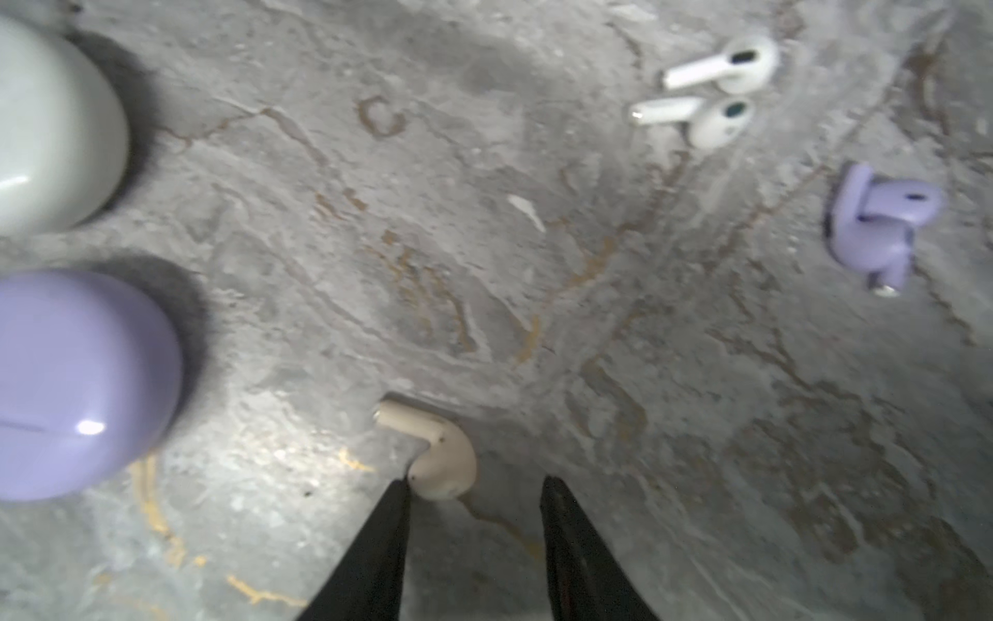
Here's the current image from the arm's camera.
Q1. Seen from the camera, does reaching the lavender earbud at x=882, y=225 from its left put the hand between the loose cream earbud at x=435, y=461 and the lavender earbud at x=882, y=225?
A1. Yes.

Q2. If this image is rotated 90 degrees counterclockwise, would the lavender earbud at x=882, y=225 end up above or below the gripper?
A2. Above.

